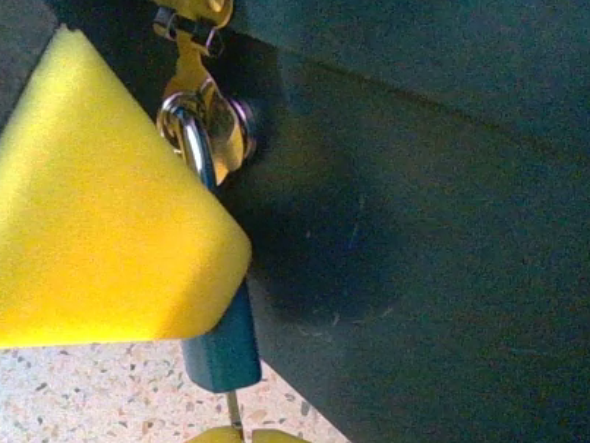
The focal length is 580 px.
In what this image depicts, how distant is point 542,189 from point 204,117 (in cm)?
5.4

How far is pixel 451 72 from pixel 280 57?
0.028 m

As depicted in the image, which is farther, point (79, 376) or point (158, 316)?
point (79, 376)

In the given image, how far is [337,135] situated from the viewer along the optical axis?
0.267ft

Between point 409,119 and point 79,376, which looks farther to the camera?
point 79,376

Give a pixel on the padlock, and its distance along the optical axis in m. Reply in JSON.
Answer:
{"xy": [201, 146], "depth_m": 0.093}

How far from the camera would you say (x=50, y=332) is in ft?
0.190

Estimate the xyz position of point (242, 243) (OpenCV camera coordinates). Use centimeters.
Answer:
(-0.8, 0.3, 8.1)

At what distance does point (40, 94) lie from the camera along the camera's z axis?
5.1 cm

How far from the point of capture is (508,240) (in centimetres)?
6.9

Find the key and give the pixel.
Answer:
(237, 414)

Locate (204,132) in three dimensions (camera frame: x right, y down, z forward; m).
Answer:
(-0.015, -0.015, 0.094)

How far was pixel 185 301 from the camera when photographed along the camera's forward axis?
0.239 feet

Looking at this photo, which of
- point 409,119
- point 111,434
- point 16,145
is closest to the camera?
point 16,145

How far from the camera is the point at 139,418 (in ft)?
0.594

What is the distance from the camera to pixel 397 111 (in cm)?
7.3

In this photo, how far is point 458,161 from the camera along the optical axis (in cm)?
6.9

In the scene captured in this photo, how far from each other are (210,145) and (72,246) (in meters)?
0.044
